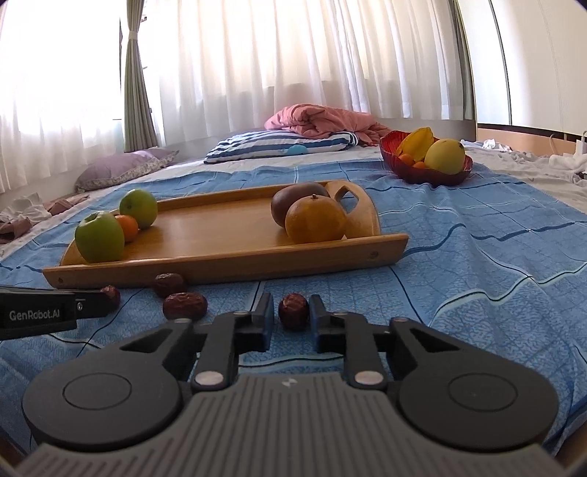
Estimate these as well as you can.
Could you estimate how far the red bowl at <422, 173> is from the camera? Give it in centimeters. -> 47.4
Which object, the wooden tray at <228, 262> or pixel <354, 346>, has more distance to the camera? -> wooden tray at <228, 262>
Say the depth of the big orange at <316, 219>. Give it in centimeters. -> 22.0
